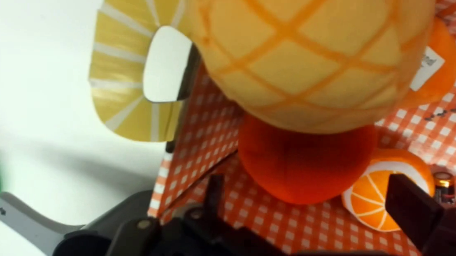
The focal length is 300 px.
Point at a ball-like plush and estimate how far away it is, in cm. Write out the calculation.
Position in the image: (306, 164)
Edges: (240, 157), (366, 167)
Apparent size = sqrt((366 - 240)^2 + (167 - 157)^2) = 126 px
Actual size ≈ 7.1 cm
Distance = focal length * actual size / apparent size = 300 * 7.1 / 126 = 16.9 cm
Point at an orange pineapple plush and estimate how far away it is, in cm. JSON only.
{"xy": [310, 66], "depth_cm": 7.8}
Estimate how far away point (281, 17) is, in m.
0.07
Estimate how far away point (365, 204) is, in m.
0.20
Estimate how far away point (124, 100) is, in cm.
13.6
